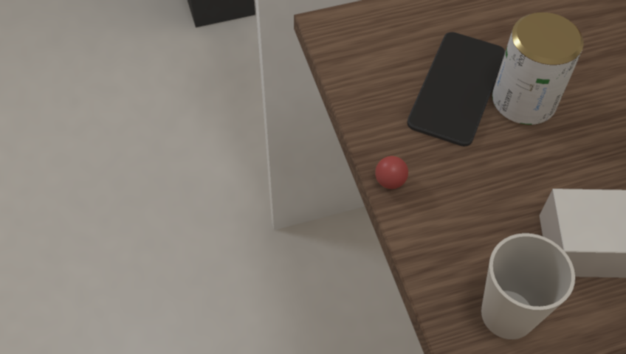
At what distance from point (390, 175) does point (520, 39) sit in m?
0.20

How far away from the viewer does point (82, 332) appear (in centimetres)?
160.6

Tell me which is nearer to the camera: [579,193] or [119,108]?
[579,193]

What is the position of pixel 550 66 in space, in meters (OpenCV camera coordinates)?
(0.243, -0.113, 0.791)

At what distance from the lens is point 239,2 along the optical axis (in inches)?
80.75

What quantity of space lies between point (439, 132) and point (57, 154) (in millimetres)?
1243

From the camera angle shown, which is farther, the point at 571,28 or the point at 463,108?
the point at 463,108

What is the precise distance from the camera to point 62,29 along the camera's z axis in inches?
81.76

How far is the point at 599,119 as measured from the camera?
2.900 feet

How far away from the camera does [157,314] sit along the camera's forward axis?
1.63 m

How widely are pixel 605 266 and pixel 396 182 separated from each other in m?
0.22

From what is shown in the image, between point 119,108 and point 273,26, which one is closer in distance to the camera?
point 273,26

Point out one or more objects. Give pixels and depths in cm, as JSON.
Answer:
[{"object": "can", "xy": [537, 67], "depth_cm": 79.7}, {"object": "ball", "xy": [391, 172], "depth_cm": 80.4}]

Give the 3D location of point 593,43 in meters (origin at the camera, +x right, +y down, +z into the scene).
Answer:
(0.344, -0.163, 0.948)

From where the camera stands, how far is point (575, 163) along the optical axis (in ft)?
2.79

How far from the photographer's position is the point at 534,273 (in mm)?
726

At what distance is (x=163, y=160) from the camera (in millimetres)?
1846

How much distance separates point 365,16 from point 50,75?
1259 millimetres
